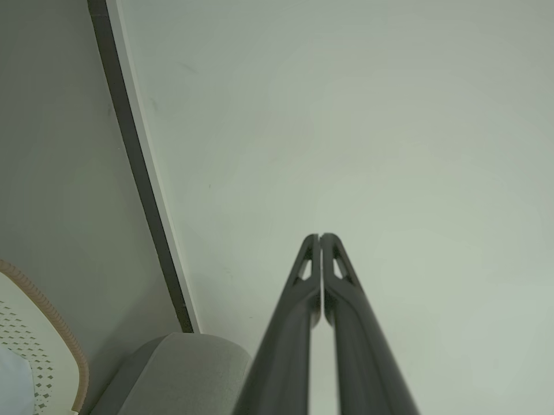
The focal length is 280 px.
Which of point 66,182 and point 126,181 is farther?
point 126,181

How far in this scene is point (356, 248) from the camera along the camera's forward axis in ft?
2.591

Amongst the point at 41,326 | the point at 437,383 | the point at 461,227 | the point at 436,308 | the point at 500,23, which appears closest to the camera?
the point at 41,326

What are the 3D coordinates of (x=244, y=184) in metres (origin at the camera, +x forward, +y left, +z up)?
(0.759, 0.082, 0.061)

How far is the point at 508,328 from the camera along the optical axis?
0.827 m

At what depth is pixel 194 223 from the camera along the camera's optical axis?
836 millimetres

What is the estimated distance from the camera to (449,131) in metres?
0.618

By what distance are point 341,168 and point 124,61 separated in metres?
0.544

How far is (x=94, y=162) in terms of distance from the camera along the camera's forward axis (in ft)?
2.184

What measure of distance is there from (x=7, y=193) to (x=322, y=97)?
59.9cm

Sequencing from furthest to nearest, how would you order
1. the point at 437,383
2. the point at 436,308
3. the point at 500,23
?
the point at 437,383
the point at 436,308
the point at 500,23

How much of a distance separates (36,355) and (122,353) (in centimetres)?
35.2

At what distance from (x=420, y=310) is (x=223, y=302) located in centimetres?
65.5

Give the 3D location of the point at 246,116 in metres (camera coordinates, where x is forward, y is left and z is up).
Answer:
(0.683, 0.068, 0.215)

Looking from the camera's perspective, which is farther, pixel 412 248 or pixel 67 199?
pixel 412 248

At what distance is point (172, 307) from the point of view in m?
0.977

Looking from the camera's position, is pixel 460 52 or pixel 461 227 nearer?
pixel 460 52

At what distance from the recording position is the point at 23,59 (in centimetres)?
50.8

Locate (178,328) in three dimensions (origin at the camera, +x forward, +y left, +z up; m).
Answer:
(1.023, 0.345, -0.429)

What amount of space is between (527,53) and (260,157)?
24.96 inches

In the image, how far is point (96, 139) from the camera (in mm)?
672

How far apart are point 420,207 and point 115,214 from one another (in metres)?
0.772

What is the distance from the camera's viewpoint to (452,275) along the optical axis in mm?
779
